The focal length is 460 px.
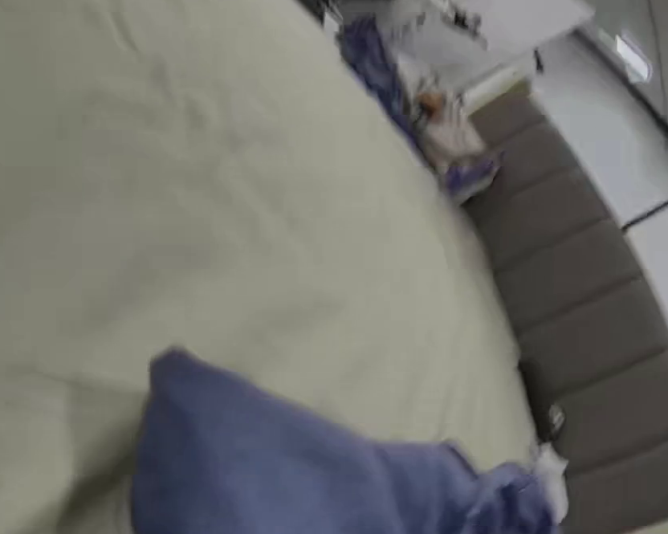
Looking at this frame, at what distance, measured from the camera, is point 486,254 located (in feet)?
3.58

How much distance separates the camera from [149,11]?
248 millimetres

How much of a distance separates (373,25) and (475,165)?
1.302ft

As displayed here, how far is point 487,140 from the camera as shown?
111.7cm

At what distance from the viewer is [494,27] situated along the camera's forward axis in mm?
2653

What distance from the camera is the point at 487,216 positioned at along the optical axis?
3.673ft

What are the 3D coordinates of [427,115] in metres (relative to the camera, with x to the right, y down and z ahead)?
(0.231, -0.348, 1.040)

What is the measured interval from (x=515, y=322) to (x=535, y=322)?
1.75 inches

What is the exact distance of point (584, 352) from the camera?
886 mm

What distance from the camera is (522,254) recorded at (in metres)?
1.04

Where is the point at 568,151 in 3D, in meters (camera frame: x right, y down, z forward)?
(0.589, -0.285, 1.041)

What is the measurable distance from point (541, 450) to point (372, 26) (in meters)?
0.92

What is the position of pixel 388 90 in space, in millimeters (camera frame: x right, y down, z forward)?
(134, -374, 953)

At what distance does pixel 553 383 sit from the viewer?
2.922ft

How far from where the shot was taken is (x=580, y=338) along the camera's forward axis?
901 mm
